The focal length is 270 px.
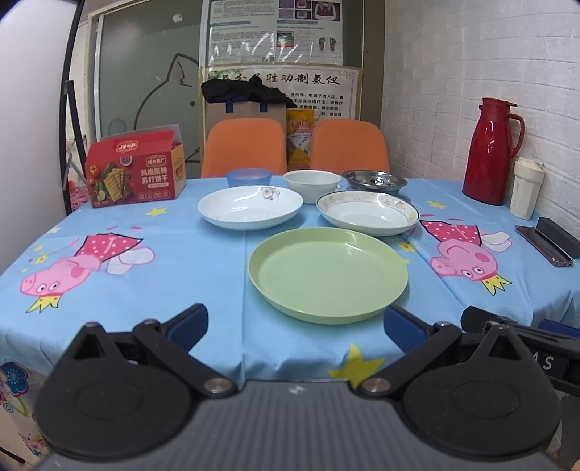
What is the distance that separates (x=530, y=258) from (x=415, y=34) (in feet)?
3.881

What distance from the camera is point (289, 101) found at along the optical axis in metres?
1.264

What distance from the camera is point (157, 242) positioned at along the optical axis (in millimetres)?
367

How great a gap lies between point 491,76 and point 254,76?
1185 mm

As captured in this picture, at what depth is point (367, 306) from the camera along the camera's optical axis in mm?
259

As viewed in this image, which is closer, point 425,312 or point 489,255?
point 425,312

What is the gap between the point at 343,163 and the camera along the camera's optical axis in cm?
113.3

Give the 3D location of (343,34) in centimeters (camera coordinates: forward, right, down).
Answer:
(122.6, 25.6, -120.8)

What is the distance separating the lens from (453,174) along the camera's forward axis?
88.1 cm

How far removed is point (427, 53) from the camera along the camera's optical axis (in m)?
0.883

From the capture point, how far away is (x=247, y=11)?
111.3cm

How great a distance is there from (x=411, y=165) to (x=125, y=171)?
117.6cm

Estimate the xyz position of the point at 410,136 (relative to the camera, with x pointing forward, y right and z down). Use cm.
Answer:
(116.1, 53.9, -50.7)

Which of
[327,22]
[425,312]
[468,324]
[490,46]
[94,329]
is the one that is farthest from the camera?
[327,22]

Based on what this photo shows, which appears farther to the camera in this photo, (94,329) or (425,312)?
(425,312)

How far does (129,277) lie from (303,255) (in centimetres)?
22.4

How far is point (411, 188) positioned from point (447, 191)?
0.113m

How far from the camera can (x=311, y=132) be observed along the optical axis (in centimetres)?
141.5

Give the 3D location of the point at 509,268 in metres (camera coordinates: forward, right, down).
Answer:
(0.318, 0.320, 0.042)

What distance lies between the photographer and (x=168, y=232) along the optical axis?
1.309ft

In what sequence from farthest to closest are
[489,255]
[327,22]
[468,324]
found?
[327,22], [489,255], [468,324]

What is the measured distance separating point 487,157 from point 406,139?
2.338 ft
